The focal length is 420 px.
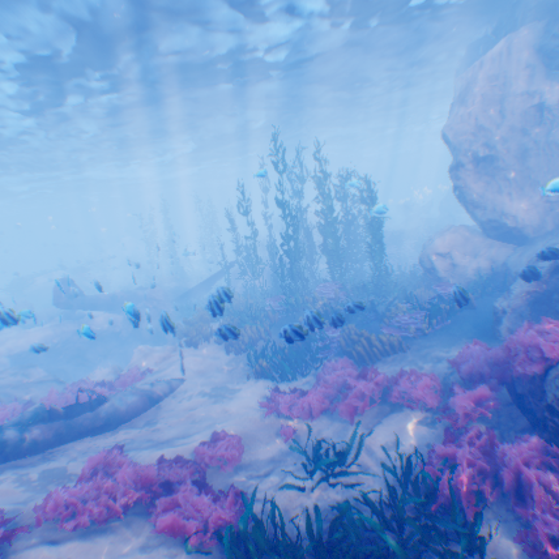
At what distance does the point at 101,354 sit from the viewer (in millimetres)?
25511

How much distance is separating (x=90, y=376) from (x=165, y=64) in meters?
14.2

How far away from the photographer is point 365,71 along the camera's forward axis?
24823 mm

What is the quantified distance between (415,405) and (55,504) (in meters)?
6.98

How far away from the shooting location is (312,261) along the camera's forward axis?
21.2 m

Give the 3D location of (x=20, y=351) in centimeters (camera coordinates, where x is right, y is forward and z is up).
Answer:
(-1428, 2298, -395)

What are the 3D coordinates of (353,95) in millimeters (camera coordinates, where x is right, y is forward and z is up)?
(5357, 30021, 13382)

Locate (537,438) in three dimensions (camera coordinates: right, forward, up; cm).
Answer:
(393, 650, -241)

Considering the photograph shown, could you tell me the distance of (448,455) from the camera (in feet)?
23.2

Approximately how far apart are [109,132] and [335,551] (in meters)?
30.0

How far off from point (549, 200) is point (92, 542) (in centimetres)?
1687

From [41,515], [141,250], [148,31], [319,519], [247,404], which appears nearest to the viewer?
[319,519]

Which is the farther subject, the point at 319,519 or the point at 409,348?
the point at 409,348

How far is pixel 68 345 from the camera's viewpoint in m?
24.7

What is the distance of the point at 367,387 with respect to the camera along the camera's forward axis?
394 inches

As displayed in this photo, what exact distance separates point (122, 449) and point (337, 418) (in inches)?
186

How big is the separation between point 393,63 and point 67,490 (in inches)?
1015

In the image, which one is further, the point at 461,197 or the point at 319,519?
the point at 461,197

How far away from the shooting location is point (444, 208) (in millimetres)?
41250

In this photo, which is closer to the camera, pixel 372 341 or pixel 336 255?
pixel 372 341

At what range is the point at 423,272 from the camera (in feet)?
57.3

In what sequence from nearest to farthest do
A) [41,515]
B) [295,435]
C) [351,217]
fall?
[41,515], [295,435], [351,217]

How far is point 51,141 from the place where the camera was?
1135 inches
